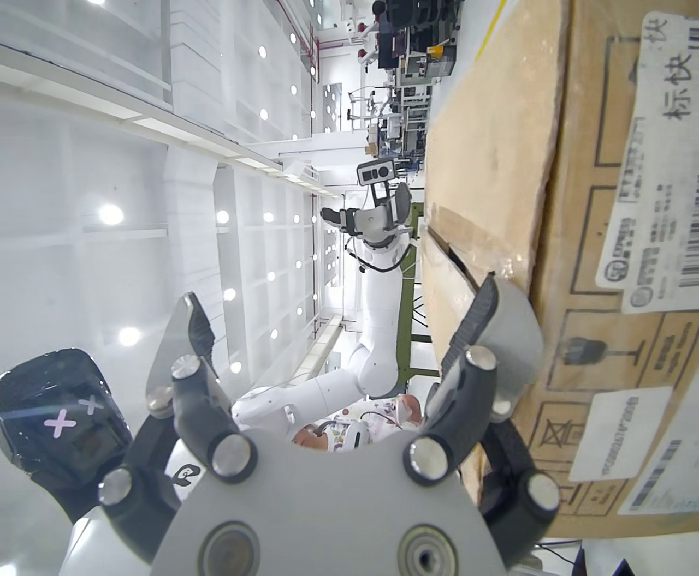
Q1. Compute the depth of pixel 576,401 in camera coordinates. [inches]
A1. around 3.2 in

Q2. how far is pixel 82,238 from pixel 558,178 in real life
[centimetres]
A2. around 396.5 cm

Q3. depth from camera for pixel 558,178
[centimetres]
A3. around 6.5 cm

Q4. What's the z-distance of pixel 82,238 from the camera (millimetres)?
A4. around 2740 mm

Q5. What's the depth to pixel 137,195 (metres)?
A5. around 3.321 m

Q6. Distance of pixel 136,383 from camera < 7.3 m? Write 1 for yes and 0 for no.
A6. 1

